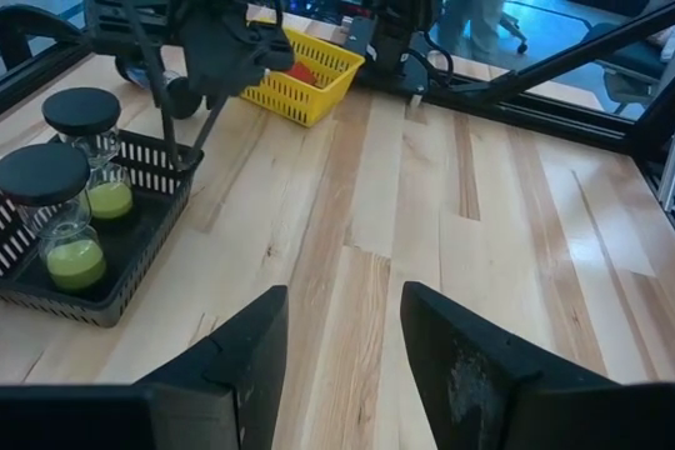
How much do I need to move up or down, in my own frame, to center the gripper on the yellow bin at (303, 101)?
Answer: Up by 3.5cm
Going 62cm along the direction the fingers point: short of the yellow bin still?
Answer: No
